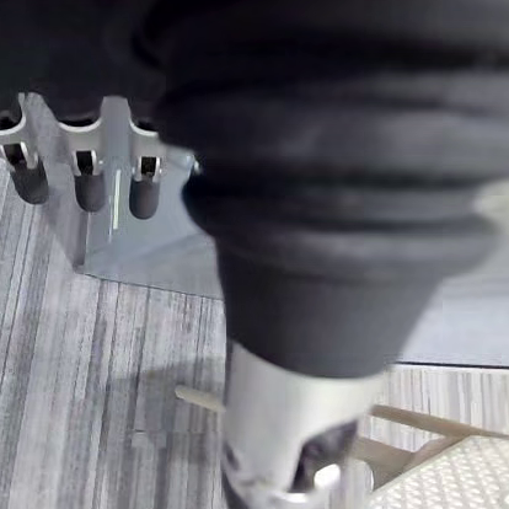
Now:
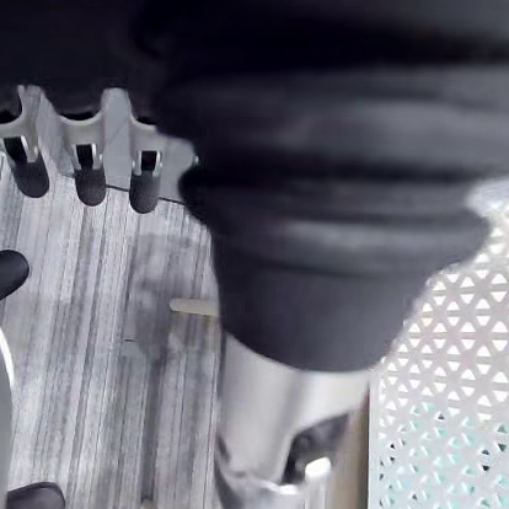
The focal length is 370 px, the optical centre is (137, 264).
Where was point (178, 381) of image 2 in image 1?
[183, 467]
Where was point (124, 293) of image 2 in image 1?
[134, 383]
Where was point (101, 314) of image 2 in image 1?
[113, 407]
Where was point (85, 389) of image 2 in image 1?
[98, 485]
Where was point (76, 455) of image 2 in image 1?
out of view
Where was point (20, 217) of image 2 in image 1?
[39, 317]
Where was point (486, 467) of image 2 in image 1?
out of view
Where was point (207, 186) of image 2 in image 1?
on the gripper
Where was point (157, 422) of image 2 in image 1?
out of view
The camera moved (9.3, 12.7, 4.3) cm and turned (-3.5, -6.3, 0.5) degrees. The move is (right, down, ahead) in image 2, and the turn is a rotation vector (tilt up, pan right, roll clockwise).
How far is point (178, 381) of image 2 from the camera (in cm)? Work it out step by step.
In image 1: (183, 467)
Lens distortion: small
Corrected for the turn = (183, 467) rotated by (3.5, 6.3, -0.5) degrees = (225, 442)
Parallax in y = 442 − 381 = 61 px
Pixels from centre = 442 − 264 = 178 px
Depth = (focal length × move down − pixels from centre × move ahead) / parallax = (370 × 12.7 − 178 × 4.3) / 61 = (4699 − 765.4) / 61 = 3933.6 / 61 = 64.5 cm
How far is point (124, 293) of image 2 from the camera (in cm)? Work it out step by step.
In image 1: (134, 383)
Lens distortion: small
Corrected for the turn = (134, 383) rotated by (3.5, 6.3, -0.5) degrees = (175, 359)
Parallax in y = 359 − 293 = 66 px
Pixels from centre = 359 − 264 = 95 px
Depth = (focal length × move down − pixels from centre × move ahead) / parallax = (370 × 12.7 − 95 × 4.3) / 66 = (4699 − 408.5) / 66 = 4290.5 / 66 = 65.0 cm
